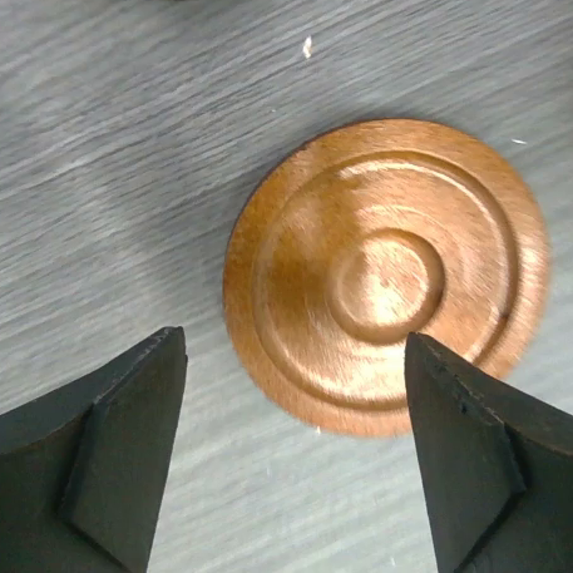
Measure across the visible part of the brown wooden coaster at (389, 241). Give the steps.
Physical span ≈ 10.8 cm
Opposite edges: (240, 355), (527, 188)
Span in the image = sqrt((527 - 240)^2 + (355 - 188)^2) = 332 px
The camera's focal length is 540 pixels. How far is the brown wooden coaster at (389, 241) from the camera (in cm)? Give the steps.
Depth = focal length * physical span / span in the image = 540 * 10.8 / 332 = 17.6 cm
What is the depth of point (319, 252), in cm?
17.5
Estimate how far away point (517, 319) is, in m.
0.19
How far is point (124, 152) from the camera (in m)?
0.17
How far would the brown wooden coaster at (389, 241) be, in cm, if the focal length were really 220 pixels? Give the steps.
Depth = focal length * physical span / span in the image = 220 * 10.8 / 332 = 7.2 cm
